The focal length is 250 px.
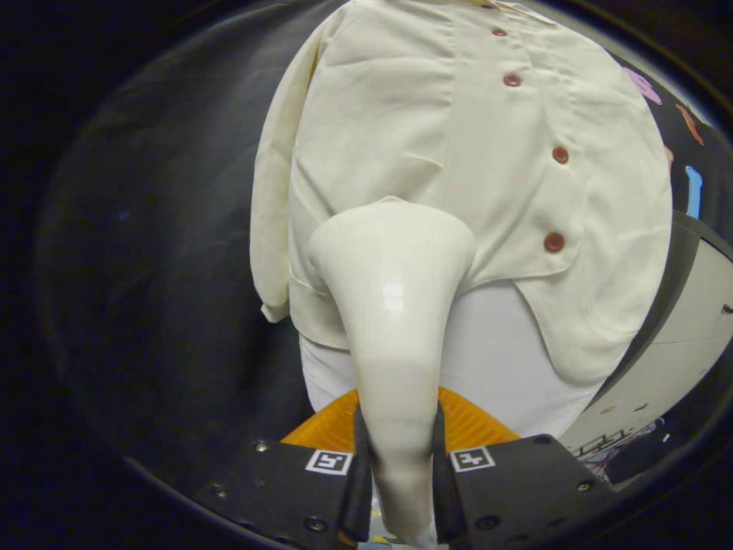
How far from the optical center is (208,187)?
0.346 metres

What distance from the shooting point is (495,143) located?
0.394 feet

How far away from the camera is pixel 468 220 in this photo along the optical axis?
14.3 cm

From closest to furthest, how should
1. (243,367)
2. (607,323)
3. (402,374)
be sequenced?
1. (402,374)
2. (607,323)
3. (243,367)

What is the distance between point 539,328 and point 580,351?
5.0 centimetres

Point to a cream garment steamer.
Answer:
(390,305)

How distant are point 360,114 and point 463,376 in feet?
0.819

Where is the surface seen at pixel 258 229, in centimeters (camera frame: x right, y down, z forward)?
(-9.6, -4.5, 19.9)

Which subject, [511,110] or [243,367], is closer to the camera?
[511,110]

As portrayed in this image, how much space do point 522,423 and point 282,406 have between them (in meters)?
0.314

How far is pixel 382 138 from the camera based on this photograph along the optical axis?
0.141m

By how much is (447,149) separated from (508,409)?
0.829 feet

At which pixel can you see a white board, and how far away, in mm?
[482,344], 169 mm

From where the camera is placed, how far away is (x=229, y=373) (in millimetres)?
304

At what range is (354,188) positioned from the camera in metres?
0.153

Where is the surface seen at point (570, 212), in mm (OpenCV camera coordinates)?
(137, -52, 120)

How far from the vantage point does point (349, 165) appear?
0.499 ft

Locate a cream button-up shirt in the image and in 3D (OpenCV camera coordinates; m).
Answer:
(398, 130), at (0.017, -0.111, 0.136)

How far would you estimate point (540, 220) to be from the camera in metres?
0.129

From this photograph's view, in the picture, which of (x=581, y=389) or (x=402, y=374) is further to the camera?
(x=581, y=389)
